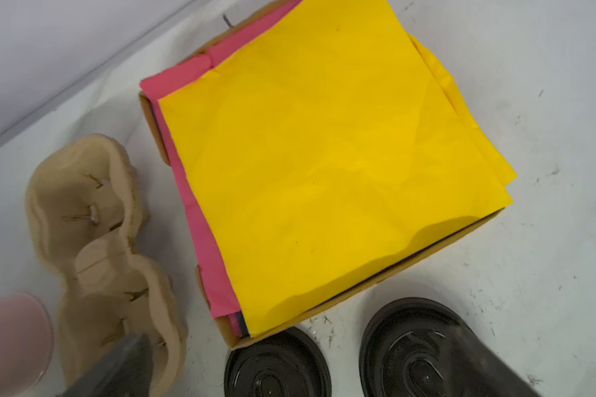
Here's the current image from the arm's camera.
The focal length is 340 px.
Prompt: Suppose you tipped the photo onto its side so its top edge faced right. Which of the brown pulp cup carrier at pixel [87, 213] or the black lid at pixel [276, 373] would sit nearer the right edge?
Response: the brown pulp cup carrier

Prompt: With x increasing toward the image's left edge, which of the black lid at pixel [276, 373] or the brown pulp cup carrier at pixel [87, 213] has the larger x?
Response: the brown pulp cup carrier

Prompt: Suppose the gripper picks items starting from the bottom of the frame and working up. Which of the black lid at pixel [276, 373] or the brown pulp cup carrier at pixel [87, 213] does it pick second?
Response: the brown pulp cup carrier

